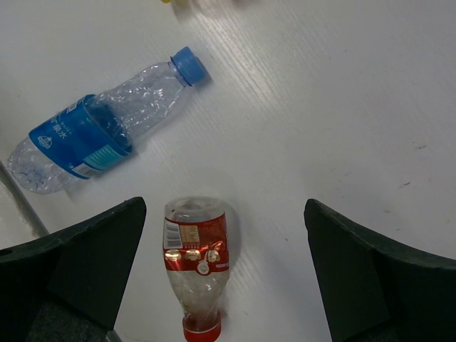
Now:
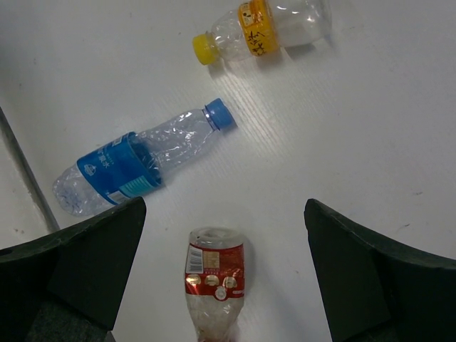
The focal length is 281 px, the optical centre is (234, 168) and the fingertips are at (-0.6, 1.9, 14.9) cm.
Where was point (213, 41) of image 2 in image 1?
out of view
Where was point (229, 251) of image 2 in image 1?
[208, 223]
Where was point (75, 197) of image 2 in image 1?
[36, 174]
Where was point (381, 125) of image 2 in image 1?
[380, 69]
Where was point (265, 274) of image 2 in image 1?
[252, 240]
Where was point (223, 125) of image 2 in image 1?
[194, 80]
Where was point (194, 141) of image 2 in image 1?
[162, 101]
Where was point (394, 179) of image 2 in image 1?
[394, 132]
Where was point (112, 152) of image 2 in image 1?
[68, 120]
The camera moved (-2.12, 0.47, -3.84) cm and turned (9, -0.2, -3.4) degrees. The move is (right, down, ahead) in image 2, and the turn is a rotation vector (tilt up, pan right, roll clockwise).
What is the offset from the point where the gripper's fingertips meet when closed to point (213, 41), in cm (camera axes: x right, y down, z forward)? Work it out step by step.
In image 1: out of view, so can't triangulate
Estimated depth ≈ 31.0 cm
Right of the camera ≈ -2.3 cm
Down from the camera ≈ -14.2 cm
From the fingertips = (right, down, depth) − fingertips = (-2.3, -14.2, 31.0) − (-0.6, 1.9, 14.9) = (-1.7, -16.1, 16.1) cm
Is that point where the fingertips would close? no
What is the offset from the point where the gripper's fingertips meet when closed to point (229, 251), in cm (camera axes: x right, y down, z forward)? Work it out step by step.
In image 1: (208, 223)
Lens distortion: small
Corrected for the turn = (208, 223) rotated by (-9, 0.2, 3.4) degrees = (203, 269)
Disparity in x = 203 − 229 = -26 px
Pixels from centre = 203 − 234 = -31 px
Depth = (focal length × move right − pixels from centre × move ahead) ÷ disparity = (281 × (-2.12) − (-31) × (-3.84)) ÷ (-26) = (-595.72 − 119.04) ÷ (-26) = -714.76 ÷ (-26) = 27.5 cm
Right of the camera = (x − centre x) × depth ÷ focal length = (229 − 234) × 27.5 ÷ 281 = -0.5 cm
Down from the camera = (y − centre y) × depth ÷ focal length = (251 − 168) × 27.5 ÷ 281 = 8.1 cm
From the fingertips = (right, down, depth) − fingertips = (-0.5, 8.1, 27.5) − (-0.6, 1.9, 14.9) = (0.1, 6.2, 12.6) cm
Is that point where the fingertips would close? no
